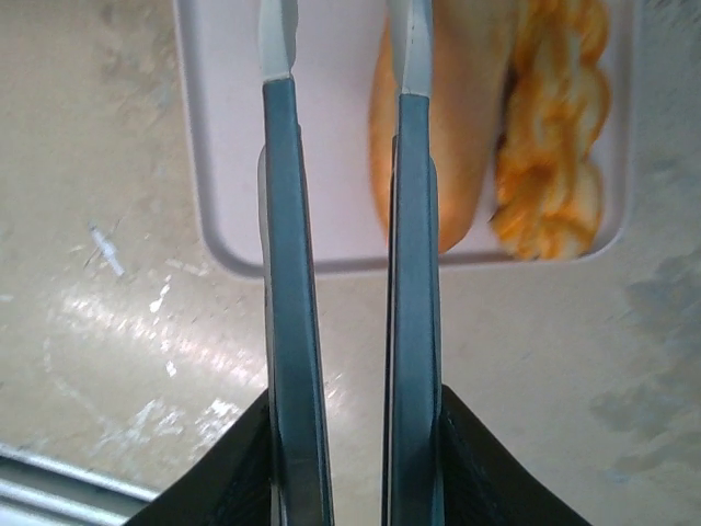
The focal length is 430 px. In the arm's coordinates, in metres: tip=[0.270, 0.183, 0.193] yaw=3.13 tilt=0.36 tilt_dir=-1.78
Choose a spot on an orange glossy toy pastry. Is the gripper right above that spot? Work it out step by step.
Orange glossy toy pastry: at (546, 218)
Going straight down, the gripper lands at: (338, 273)
Error right in the picture ≈ 0.127 m
Error up in the picture ≈ 0.034 m
Picture right, in the arm's axes = (cos(yaw), sin(yaw)) = (cos(3.13), sin(3.13)) = (-1.000, 0.012)
Picture up, in the arm's axes = (-sin(yaw), cos(yaw)) = (-0.012, -1.000)
Move = error right × picture right + error up × picture up = 0.127 × (-1.000, 0.012) + 0.034 × (-0.012, -1.000) = (-0.127, -0.032) m
New position = tip + move = (0.270, 0.183) + (-0.127, -0.032) = (0.143, 0.151) m
Length of the move = √((-0.127)² + (-0.032)²) = 0.131 m
Lined up (within 0.02 m)? 0.131 ≥ 0.02, so no
